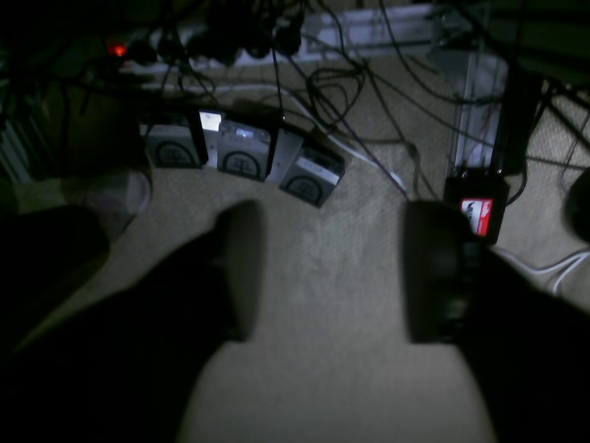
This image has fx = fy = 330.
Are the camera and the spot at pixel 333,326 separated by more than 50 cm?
yes
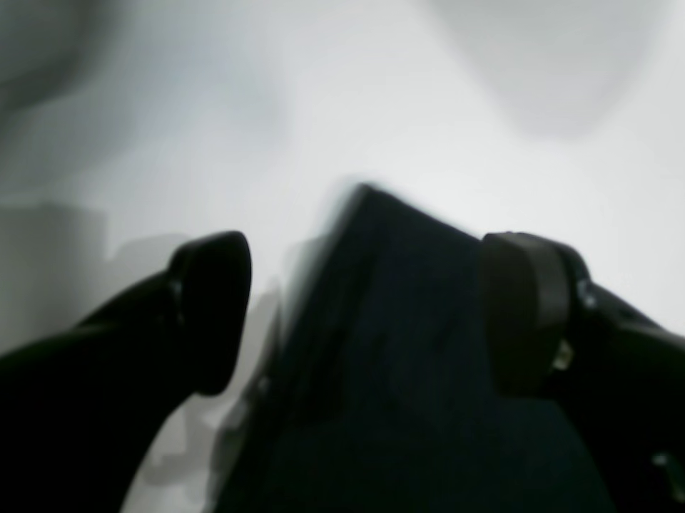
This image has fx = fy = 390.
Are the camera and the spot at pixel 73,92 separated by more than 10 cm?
yes
